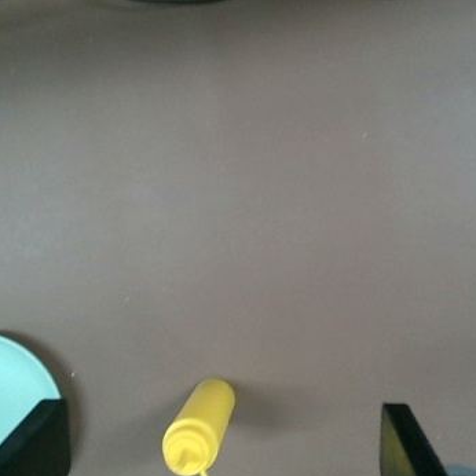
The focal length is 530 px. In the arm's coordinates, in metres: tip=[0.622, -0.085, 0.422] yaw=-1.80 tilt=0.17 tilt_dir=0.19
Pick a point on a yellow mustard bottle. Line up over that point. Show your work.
Yellow mustard bottle: pixel (198, 428)
Where the gripper would land: (279, 291)
Offset right in the image ≈ -0.065 m
Offset up in the image ≈ -0.103 m
Image right, in the arm's axes = (cos(yaw), sin(yaw)) = (cos(-1.80), sin(-1.80)) = (-0.227, -0.974)
Image up, in the arm's axes = (-sin(yaw), cos(yaw)) = (0.974, -0.227)
Move = offset right * image right + offset up * image up = -0.065 * (-0.227, -0.974) + (-0.103) * (0.974, -0.227) = (-0.086, 0.087) m
Goal = tip + move = (0.622, -0.085) + (-0.086, 0.087) = (0.536, 0.002) m
Distance to move = sqrt((-0.086)^2 + 0.087^2) = 0.122 m
Already lined up (within 0.02 m)? 0.122 >= 0.02, so no
